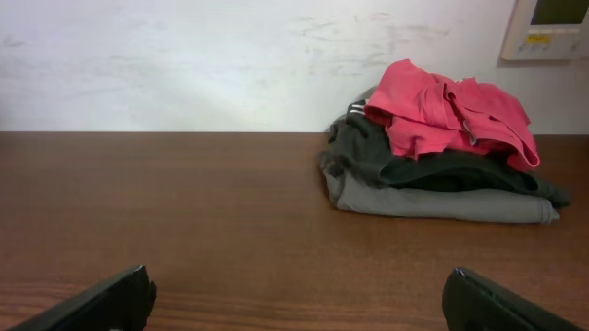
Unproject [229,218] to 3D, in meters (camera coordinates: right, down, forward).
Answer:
(-0.082, 0.067, 0.400)

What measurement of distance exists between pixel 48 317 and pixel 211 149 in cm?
52.6

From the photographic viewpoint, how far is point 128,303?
0.271 ft

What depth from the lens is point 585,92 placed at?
0.57 meters

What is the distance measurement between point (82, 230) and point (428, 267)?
0.40 meters

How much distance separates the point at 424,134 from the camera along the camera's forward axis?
381mm

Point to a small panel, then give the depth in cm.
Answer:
(558, 22), 50.2 cm

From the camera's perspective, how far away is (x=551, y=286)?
29.9cm

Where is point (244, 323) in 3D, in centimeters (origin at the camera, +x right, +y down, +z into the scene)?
(-4.3, 13.7, 27.1)

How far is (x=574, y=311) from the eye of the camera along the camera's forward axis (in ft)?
0.91

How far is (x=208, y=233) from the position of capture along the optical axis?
376 mm

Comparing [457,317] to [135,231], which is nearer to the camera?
[457,317]

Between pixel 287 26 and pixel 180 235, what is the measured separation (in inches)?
14.90

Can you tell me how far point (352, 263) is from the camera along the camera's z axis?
330 mm

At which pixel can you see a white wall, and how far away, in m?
(184, 60), 0.574 m

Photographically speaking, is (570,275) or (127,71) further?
(127,71)

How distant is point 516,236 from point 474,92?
0.19 metres

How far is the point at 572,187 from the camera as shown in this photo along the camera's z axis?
44.9cm

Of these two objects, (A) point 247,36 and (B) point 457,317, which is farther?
(A) point 247,36
